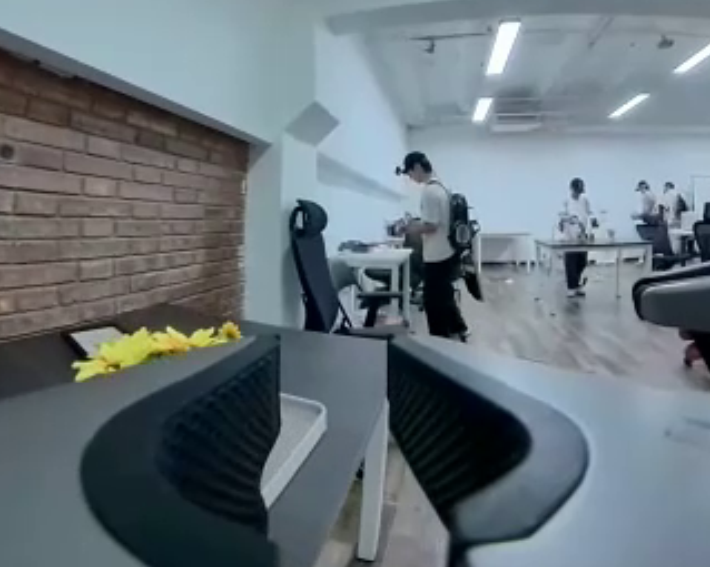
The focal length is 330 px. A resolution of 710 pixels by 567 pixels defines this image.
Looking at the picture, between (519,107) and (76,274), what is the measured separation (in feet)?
19.004

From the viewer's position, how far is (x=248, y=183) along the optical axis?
146.7 centimetres

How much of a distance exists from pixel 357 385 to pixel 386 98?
399.7 cm

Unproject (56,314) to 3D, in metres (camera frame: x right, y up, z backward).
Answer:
(-0.753, -0.132, -0.712)

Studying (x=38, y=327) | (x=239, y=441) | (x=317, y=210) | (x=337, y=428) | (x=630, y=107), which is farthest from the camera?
(x=630, y=107)

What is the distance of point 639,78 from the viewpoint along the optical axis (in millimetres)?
3536

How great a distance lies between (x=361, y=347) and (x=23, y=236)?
2.838 ft

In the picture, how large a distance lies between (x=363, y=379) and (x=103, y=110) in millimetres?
970

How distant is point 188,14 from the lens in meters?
0.748

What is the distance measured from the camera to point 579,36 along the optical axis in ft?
8.935

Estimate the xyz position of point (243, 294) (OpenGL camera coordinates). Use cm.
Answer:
(-52.2, -6.7, -157.9)

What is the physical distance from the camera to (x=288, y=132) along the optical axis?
4.669 feet

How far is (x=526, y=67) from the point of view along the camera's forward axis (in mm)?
3557

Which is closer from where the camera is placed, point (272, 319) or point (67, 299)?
point (67, 299)

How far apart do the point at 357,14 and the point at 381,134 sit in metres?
2.445

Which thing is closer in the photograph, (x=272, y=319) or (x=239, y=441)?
(x=239, y=441)

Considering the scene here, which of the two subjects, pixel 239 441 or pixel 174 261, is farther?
pixel 174 261

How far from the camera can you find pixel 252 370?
0.110 metres

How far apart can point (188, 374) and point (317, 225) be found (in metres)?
1.476

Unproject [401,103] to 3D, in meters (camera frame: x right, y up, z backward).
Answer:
(0.741, 2.640, -4.486)

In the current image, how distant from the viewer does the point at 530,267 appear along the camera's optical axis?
5.289 meters

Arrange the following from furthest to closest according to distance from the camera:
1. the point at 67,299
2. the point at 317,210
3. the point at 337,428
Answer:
the point at 317,210, the point at 67,299, the point at 337,428

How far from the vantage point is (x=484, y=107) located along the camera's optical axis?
14.291 feet
